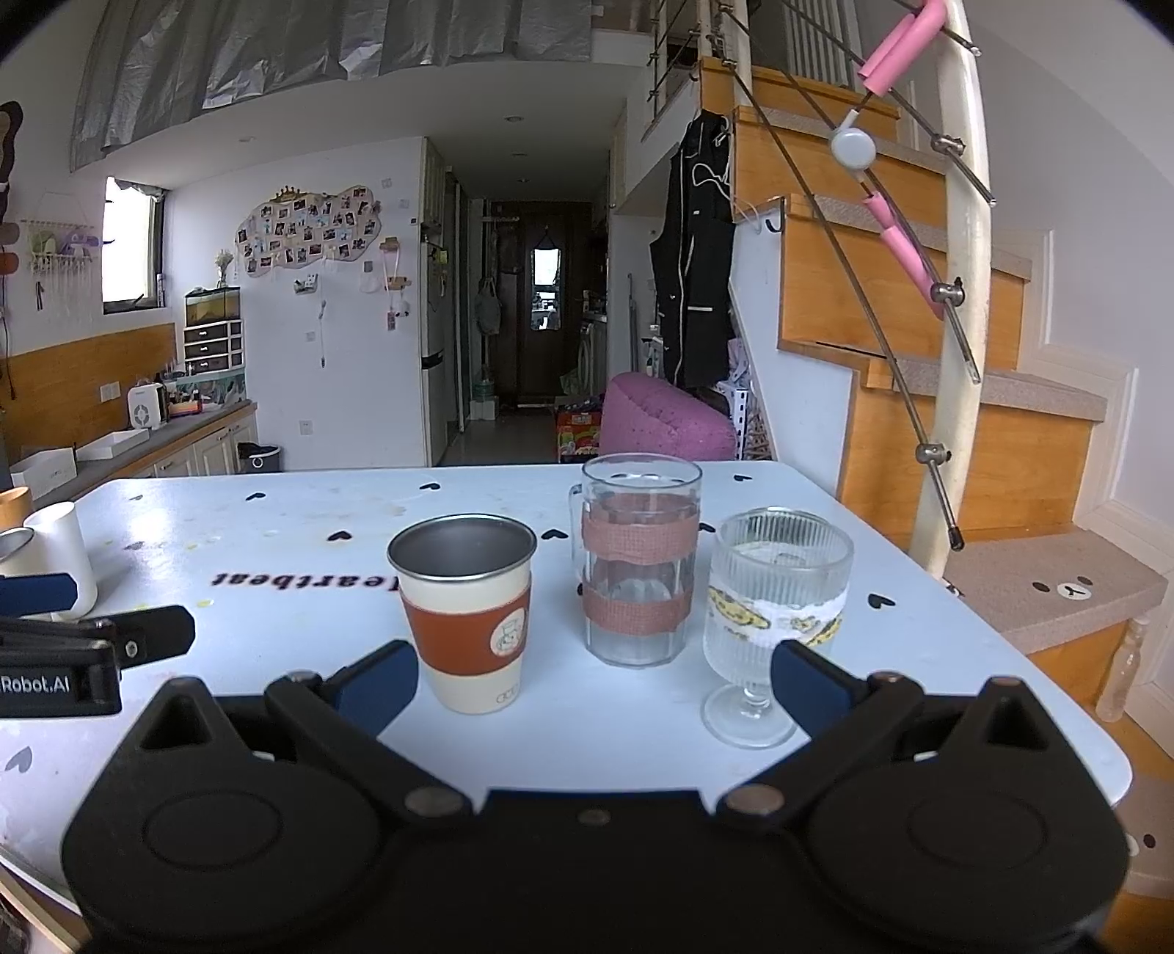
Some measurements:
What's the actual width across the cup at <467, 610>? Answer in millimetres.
Roughly 67 millimetres

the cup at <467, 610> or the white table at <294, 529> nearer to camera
The cup

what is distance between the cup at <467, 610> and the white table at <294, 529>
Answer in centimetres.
Roughly 38.2 centimetres

